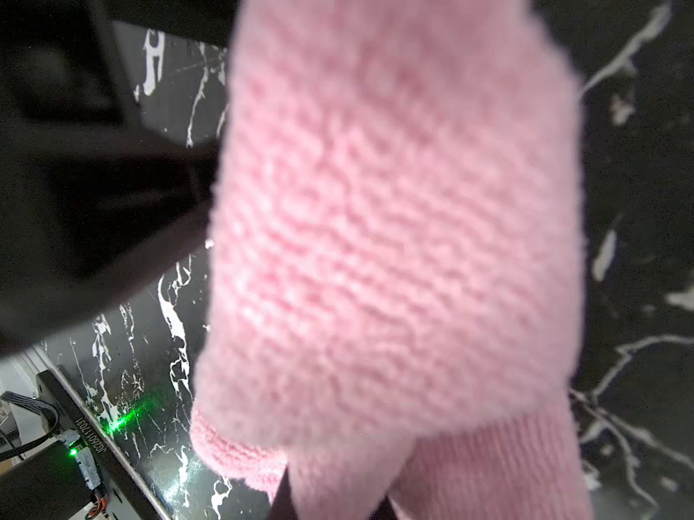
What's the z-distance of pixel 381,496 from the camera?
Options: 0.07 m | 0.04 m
0.07 m
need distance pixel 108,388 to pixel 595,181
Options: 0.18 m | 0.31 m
0.31 m
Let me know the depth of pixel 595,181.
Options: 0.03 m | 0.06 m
0.06 m
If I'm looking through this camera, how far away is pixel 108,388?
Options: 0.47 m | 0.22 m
0.22 m
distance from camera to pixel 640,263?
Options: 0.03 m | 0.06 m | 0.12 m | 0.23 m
0.06 m
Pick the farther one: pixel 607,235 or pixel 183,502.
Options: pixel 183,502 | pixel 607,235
pixel 183,502
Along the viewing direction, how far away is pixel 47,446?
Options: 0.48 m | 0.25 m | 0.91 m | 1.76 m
0.25 m
